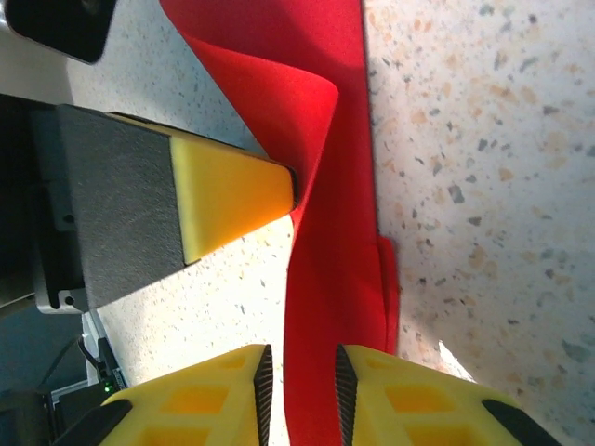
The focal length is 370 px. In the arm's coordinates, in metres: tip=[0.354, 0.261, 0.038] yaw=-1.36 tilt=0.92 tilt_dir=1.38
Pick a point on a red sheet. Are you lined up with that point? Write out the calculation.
Red sheet: at (285, 59)
Where the gripper would land if lowered straight down: (371, 333)
Gap right in the image: about -0.037 m
Gap up in the image: about 0.087 m
Image right, in the arm's axes = (cos(yaw), sin(yaw)) = (cos(-1.36), sin(-1.36)) = (0.209, -0.978)
Image up, in the arm's axes = (-sin(yaw), cos(yaw)) = (0.978, 0.209)
Move = gap right * image right + gap up * image up = -0.037 * (0.209, -0.978) + 0.087 * (0.978, 0.209) = (0.077, 0.054) m
Goal = tip + move = (0.354, 0.261) + (0.077, 0.054) = (0.431, 0.315) m
Distance to move = sqrt(0.077^2 + 0.054^2) = 0.094 m
Lined up (within 0.02 m)? 0.094 >= 0.02, so no
